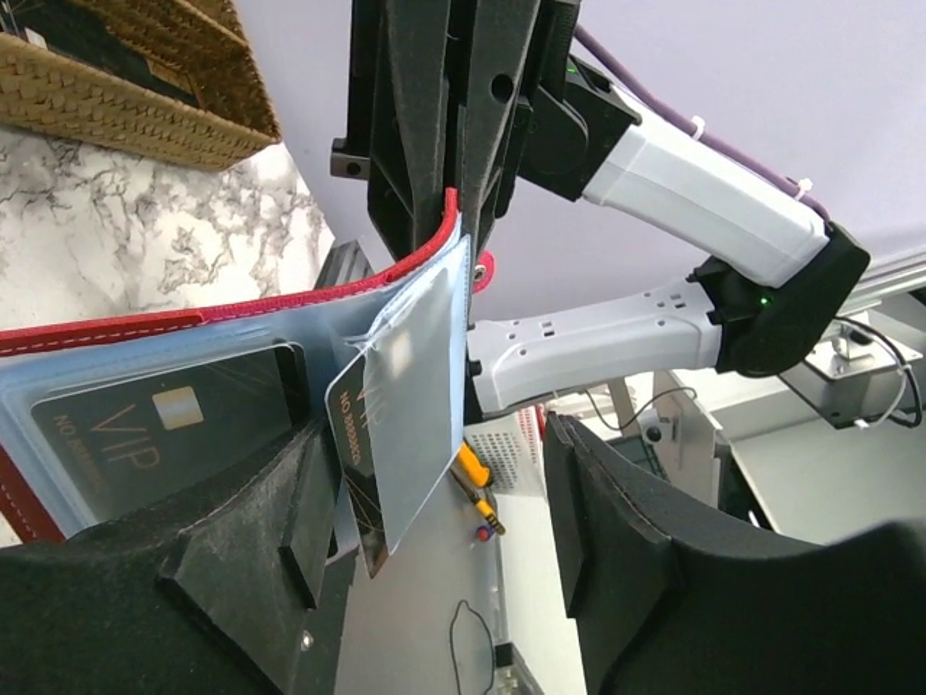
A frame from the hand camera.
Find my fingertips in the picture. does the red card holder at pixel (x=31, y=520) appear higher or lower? lower
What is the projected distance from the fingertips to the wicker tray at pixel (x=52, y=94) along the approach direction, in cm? about 17.8 cm
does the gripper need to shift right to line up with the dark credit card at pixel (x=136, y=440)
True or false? false
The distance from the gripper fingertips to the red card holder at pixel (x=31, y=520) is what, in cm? about 9.6 cm
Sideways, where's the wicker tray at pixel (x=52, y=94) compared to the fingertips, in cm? left: 18.5 cm
